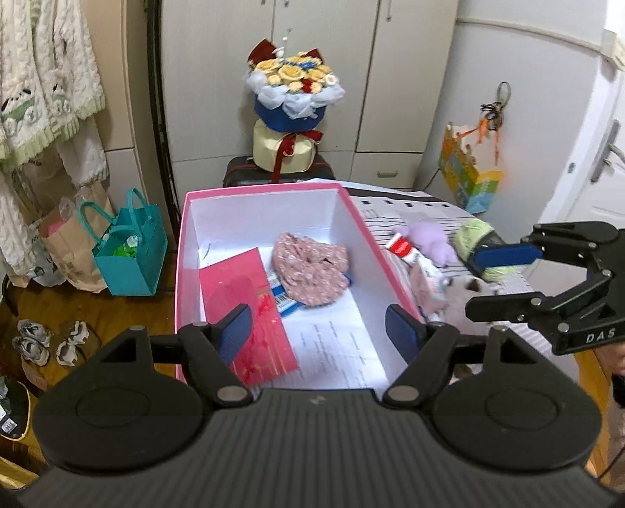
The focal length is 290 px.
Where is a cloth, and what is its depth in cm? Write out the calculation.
Pixel: (309, 269)
Edges: (272, 263), (348, 281)
Apparent size = sqrt((348 - 272)^2 + (281 - 263)^2) = 78 px
Actual size: about 9.5 cm
Depth = focal length * actual size / apparent size = 290 * 9.5 / 78 = 35.3 cm
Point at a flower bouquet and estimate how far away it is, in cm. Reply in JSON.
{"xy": [300, 83], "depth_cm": 64.7}
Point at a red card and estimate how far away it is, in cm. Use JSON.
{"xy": [235, 281], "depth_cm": 31.8}
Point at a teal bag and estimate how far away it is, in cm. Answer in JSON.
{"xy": [127, 276], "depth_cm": 79.1}
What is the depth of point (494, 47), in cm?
70.3
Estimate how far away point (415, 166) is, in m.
1.258
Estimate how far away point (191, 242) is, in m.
0.335
